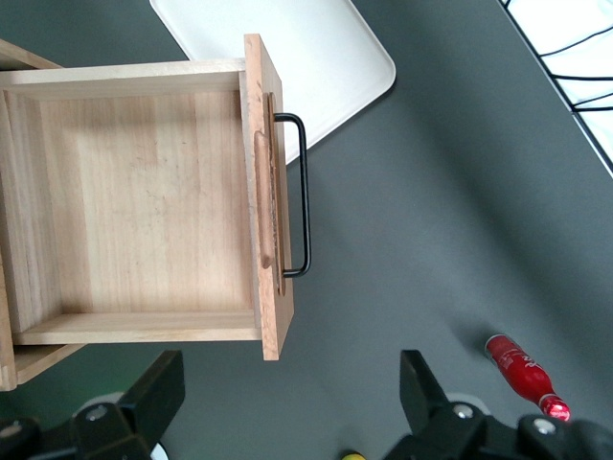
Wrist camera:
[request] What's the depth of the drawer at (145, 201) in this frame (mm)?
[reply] ~453 millimeters
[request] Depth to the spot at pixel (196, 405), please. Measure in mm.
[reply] ~708 millimeters
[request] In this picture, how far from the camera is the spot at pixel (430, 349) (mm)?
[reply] ~655 millimeters
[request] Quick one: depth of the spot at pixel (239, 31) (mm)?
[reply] ~623 millimeters
